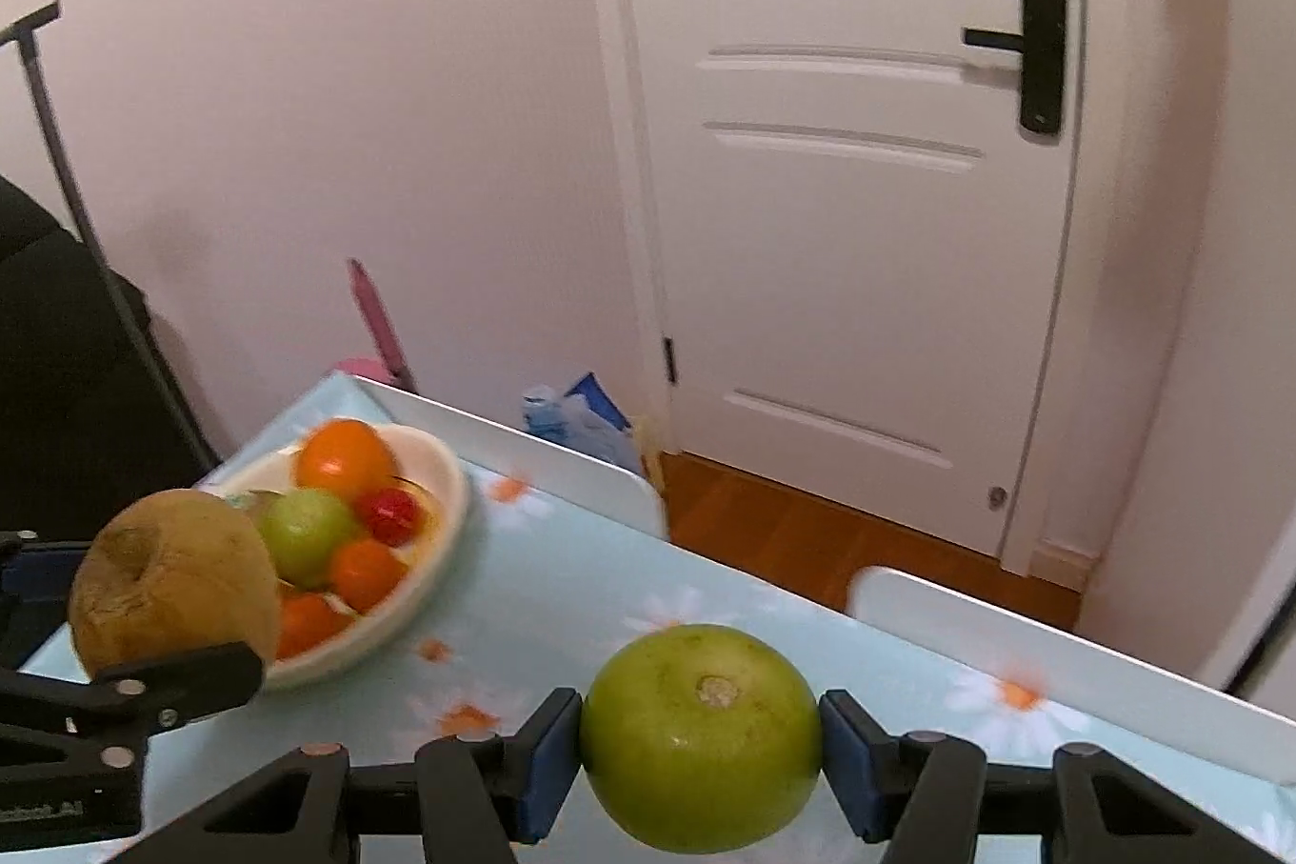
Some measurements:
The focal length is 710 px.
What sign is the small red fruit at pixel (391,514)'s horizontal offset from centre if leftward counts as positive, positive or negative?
positive

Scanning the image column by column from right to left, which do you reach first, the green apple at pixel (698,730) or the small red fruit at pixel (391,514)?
the green apple

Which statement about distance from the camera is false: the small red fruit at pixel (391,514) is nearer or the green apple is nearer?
the small red fruit is nearer

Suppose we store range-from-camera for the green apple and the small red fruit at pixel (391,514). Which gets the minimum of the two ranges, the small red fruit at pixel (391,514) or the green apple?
the green apple

